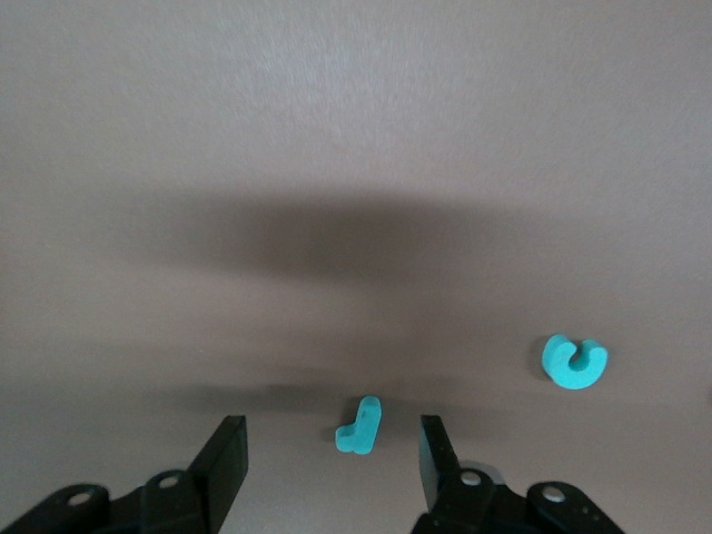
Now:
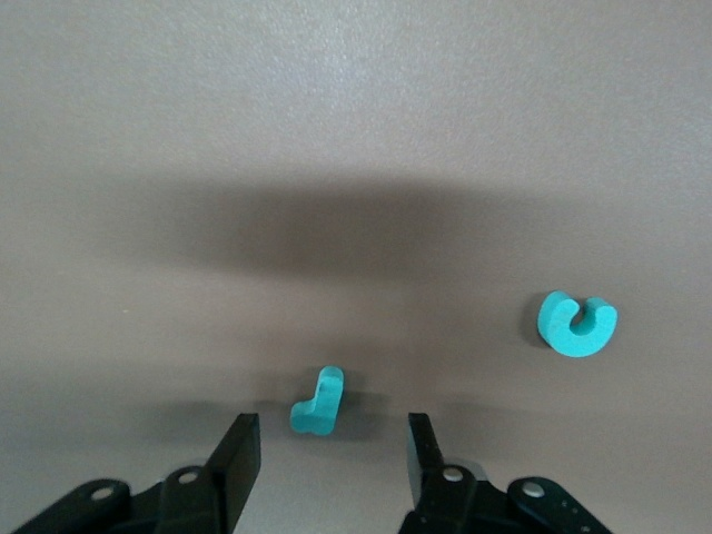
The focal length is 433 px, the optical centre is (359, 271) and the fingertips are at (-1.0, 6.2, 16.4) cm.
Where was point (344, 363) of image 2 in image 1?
[381, 393]
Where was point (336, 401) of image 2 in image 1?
[375, 425]
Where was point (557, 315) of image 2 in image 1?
[558, 355]
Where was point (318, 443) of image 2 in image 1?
[357, 460]
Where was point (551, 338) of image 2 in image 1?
[553, 373]
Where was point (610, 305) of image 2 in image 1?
[601, 346]
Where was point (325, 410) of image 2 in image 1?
[365, 433]
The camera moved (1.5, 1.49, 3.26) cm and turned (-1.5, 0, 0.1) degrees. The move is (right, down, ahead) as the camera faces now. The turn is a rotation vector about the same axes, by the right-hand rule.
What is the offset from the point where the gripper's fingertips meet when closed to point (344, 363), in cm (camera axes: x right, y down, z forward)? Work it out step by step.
Match in image 1: (381, 393)
Lens distortion: small
With the camera's turn undone = (381, 393) rotated by (1.5, 0, -0.1) degrees = (381, 381)
Disparity in x = 381 - 344 = 37 px
Pixels from centre = 381 - 359 = 22 px
Depth = (focal length * move right - pixels from centre * move ahead) / disparity = (433 * 1.5 - 22 * 3.26) / 37 = (649.5 - 71.72) / 37 = 577.78 / 37 = 15.6 cm
Right of the camera = (x - centre x) * depth / focal length = (344 - 359) * 15.6 / 433 = -0.5 cm
Down from the camera = (y - centre y) * depth / focal length = (363 - 271) * 15.6 / 433 = 3.3 cm
From the fingertips = (right, down, depth) - fingertips = (-0.5, 3.3, 15.6) - (-1.0, 6.2, 16.4) = (0.5, -2.9, -0.8) cm
If I closed now, would that point be between the fingertips? no
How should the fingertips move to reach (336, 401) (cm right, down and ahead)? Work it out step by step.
Match in image 1: (375, 425)
Lens distortion: small
With the camera's turn undone = (375, 425) rotated by (1.5, 0, -0.1) degrees = (375, 412)
Disparity in x = 375 - 336 = 39 px
Pixels from centre = 375 - 359 = 16 px
Depth = (focal length * move right - pixels from centre * move ahead) / disparity = (433 * 1.5 - 16 * 3.26) / 39 = (649.5 - 52.16) / 39 = 597.34 / 39 = 15.3 cm
Right of the camera = (x - centre x) * depth / focal length = (336 - 359) * 15.3 / 433 = -0.8 cm
Down from the camera = (y - centre y) * depth / focal length = (401 - 271) * 15.3 / 433 = 4.6 cm
From the fingertips = (right, down, depth) - fingertips = (-0.8, 4.6, 15.3) - (-1.0, 6.2, 16.4) = (0.2, -1.6, -1.1) cm
If I closed now, would that point be between the fingertips? maybe
